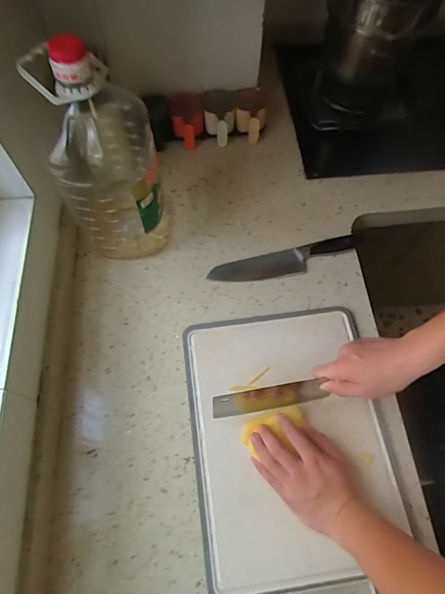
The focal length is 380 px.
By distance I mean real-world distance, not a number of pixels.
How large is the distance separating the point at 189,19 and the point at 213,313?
68.1 centimetres

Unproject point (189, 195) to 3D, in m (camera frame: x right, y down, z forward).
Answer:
(-0.067, -0.205, 0.773)

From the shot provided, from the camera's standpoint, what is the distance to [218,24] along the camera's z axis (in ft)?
2.827

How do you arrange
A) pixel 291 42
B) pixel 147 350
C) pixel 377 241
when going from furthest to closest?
pixel 377 241 > pixel 291 42 > pixel 147 350

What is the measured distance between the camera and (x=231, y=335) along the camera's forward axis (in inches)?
24.74

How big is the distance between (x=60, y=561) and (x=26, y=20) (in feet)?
2.934

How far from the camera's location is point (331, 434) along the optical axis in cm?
57.4

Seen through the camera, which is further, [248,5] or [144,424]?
[248,5]

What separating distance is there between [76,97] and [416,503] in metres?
0.702

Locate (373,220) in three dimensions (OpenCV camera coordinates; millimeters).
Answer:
(305, -154, 769)

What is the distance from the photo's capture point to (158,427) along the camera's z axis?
58.3 cm

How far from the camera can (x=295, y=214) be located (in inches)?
29.58

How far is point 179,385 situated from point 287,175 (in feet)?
1.587

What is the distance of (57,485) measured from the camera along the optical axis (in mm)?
543

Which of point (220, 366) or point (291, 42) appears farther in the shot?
point (291, 42)

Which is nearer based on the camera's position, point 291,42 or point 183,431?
point 183,431

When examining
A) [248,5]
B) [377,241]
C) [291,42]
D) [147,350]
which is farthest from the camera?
[377,241]

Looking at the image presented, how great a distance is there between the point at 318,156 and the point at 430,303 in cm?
78.6

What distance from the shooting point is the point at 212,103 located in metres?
0.815

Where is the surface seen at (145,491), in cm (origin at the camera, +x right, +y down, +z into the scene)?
(-11.1, 27.9, 54.6)

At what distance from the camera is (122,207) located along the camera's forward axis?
1.875 feet

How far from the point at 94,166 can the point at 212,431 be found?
16.34 inches

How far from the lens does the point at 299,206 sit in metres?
0.756
